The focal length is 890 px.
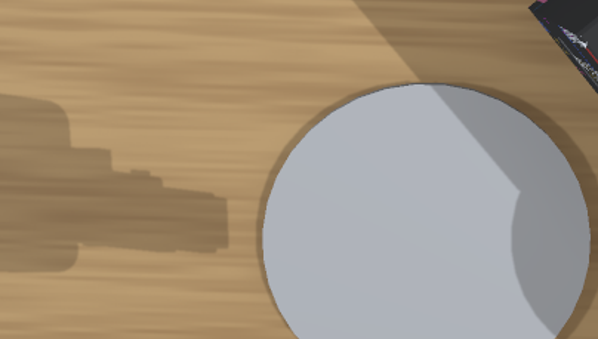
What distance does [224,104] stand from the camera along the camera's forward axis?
0.274 m

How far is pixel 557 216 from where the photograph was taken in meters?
0.264

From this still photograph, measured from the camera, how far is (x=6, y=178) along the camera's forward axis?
11.40 inches

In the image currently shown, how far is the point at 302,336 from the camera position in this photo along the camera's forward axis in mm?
285

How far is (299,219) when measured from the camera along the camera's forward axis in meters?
0.276

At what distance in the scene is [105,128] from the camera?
0.281 meters

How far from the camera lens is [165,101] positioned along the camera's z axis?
0.907 feet

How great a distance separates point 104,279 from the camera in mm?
293

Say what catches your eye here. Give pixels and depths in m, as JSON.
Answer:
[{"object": "coaster", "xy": [427, 239], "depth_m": 0.272}]
